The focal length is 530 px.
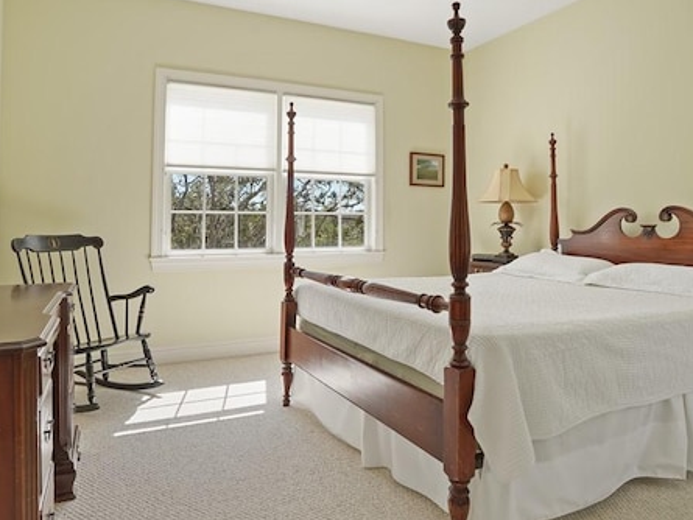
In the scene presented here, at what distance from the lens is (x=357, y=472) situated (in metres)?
2.22

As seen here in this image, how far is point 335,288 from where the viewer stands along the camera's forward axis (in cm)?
267

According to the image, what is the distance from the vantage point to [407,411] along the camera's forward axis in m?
1.90

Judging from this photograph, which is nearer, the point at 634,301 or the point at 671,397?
the point at 671,397

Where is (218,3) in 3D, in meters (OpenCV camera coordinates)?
(-0.97, -1.94, 3.93)

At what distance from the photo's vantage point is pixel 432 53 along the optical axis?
493cm

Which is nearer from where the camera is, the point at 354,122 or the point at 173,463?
the point at 173,463

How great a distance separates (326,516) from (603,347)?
1157mm

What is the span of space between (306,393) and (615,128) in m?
2.81

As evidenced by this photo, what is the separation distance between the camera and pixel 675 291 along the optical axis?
9.29ft

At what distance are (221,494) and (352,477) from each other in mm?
532

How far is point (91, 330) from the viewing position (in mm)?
3630

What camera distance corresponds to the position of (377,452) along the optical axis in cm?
227

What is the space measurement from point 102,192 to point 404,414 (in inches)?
110

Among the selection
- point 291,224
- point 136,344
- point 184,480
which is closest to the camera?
point 184,480

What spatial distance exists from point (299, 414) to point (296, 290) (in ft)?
2.29

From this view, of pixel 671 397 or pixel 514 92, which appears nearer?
pixel 671 397

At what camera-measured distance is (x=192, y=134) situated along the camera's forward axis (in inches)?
155

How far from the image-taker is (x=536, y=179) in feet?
14.4

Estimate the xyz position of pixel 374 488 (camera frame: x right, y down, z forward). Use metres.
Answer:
(0.11, 0.90, 2.09)

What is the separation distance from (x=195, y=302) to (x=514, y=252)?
272cm

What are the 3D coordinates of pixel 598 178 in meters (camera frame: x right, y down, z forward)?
(1.82, -0.59, 3.90)

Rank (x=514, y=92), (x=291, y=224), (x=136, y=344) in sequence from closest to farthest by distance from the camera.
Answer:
(x=291, y=224) → (x=136, y=344) → (x=514, y=92)
